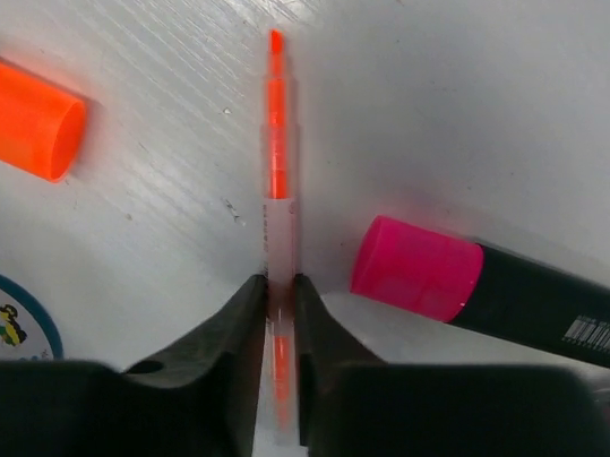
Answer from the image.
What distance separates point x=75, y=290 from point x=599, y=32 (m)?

approx 0.18 meters

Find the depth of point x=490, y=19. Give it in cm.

It's about 12 centimeters away.

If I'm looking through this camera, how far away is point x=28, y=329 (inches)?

About 6 inches from the camera.

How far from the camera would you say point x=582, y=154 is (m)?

It's 0.13 meters away.

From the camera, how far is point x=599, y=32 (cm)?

Depth: 12 centimeters.

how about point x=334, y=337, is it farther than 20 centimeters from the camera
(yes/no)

No

